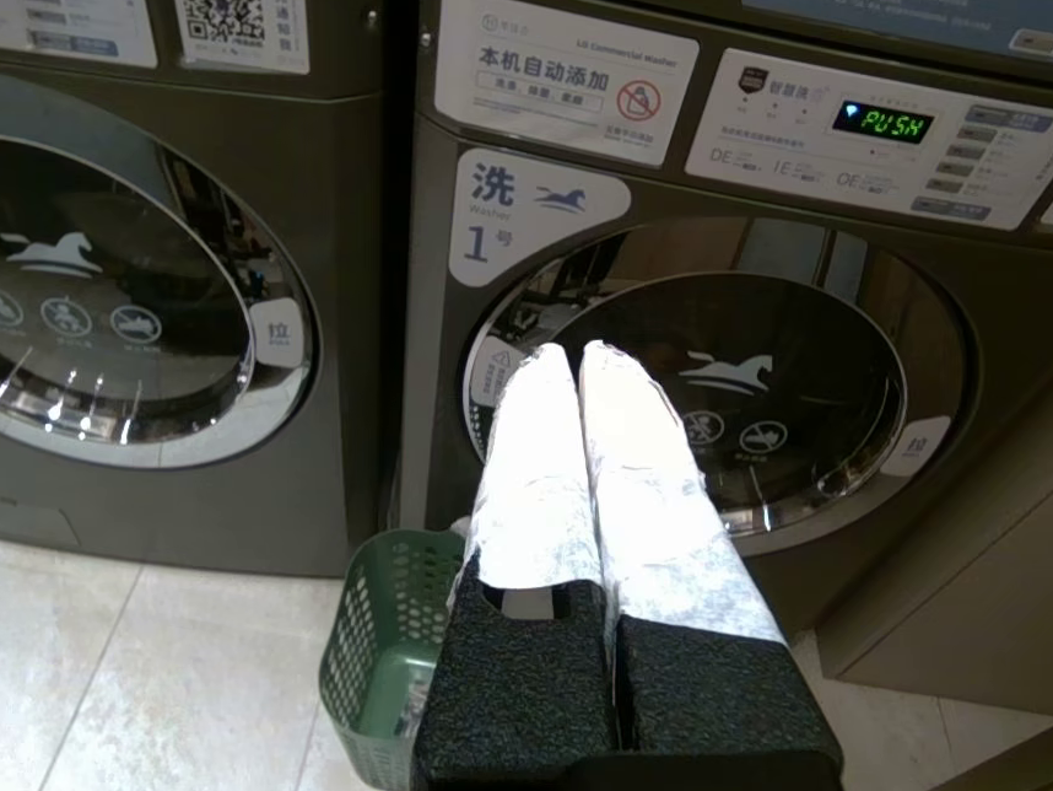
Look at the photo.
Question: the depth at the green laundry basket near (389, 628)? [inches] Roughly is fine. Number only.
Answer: 45

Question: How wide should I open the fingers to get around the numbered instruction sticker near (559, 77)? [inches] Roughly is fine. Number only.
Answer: 4

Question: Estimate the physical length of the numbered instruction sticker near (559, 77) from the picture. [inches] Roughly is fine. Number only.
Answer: 7

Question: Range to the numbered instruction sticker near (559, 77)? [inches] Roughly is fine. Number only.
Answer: 24

